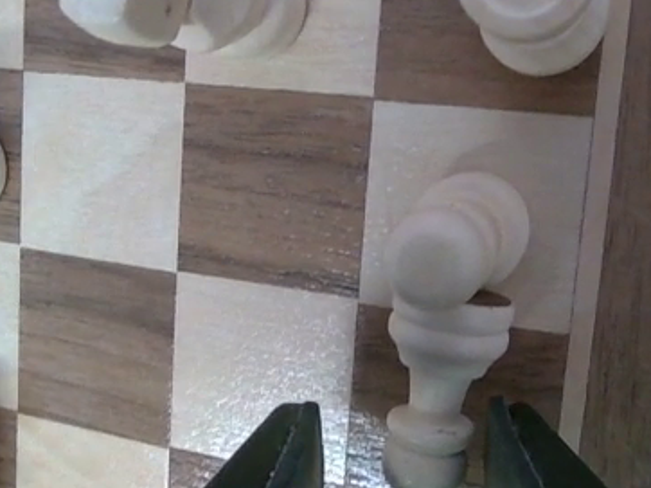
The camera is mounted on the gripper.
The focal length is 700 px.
Query: Depth of the point at <648, 29> minus depth of the point at <522, 2>?
Result: roughly 0.9 inches
Query: The point at <623, 54> and the point at <160, 162>: which of them is farther from the lens?
Result: the point at <160, 162>
Query: Range to the point at <365, 26>?
Result: roughly 3.9 inches
Query: How far off is the point at <268, 204> from whoever took this picture?
Result: roughly 4.3 inches
